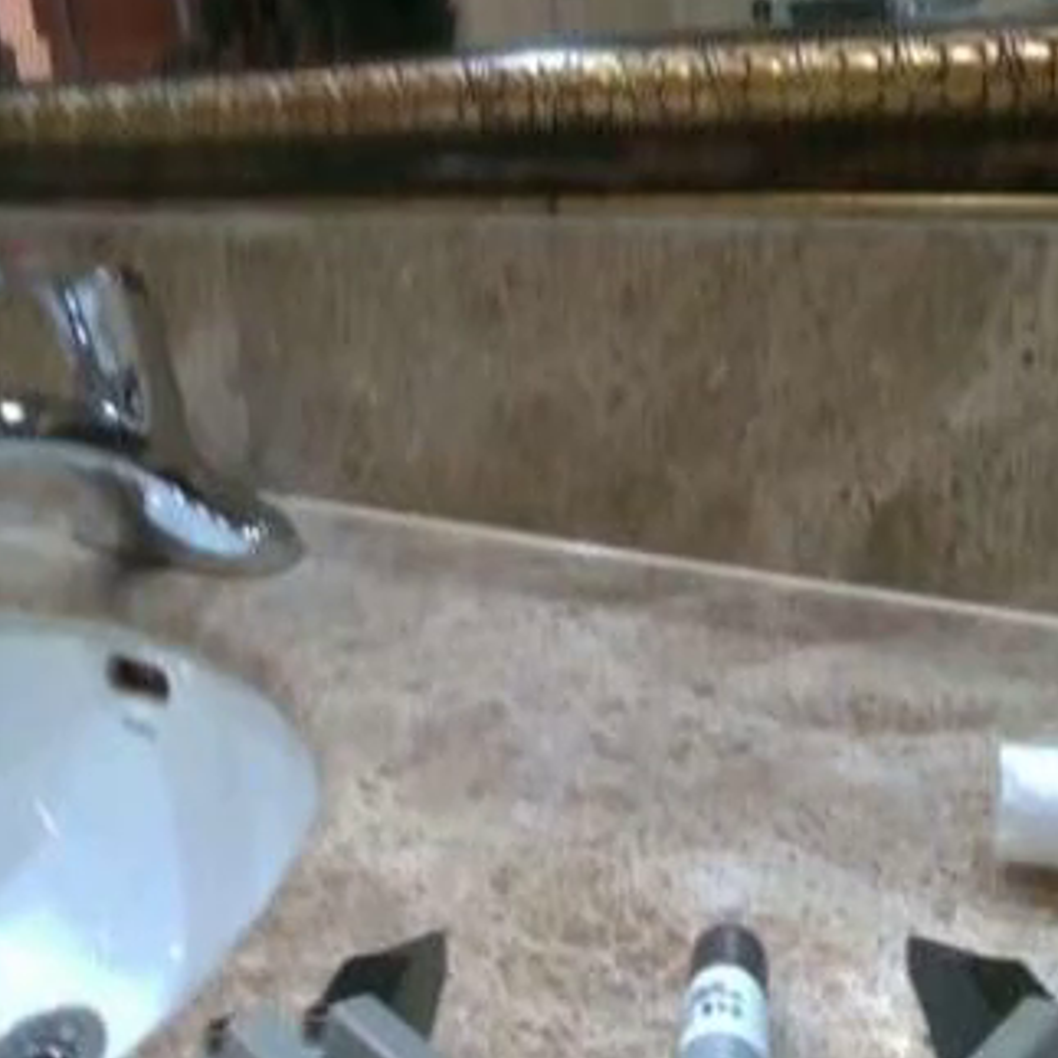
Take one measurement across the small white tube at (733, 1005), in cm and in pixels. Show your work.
Physical size ≈ 2.1 cm
Endpoints: (682, 1005), (768, 1005)
Size in pixels = 768 - 682 = 86 px
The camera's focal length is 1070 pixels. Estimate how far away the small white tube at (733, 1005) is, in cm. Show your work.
Depth = focal length * physical size / size in pixels = 1070 * 2.1 / 86 = 26.1 cm
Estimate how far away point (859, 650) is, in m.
0.442
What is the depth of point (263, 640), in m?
0.490
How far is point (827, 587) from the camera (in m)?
0.487
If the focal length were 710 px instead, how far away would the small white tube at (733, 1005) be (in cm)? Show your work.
Depth = focal length * physical size / size in pixels = 710 * 2.1 / 86 = 17.3 cm
